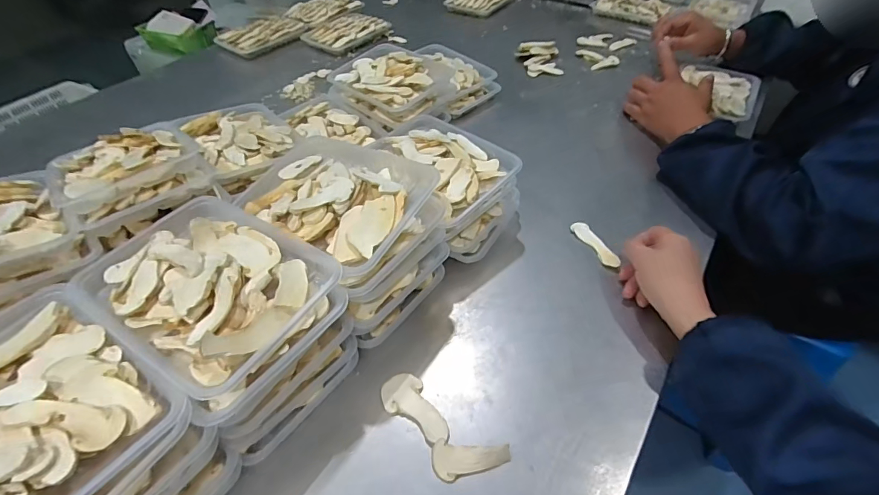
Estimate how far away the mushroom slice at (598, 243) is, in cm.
52.7
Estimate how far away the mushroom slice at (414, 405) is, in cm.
39.1
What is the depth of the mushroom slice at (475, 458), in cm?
35.8
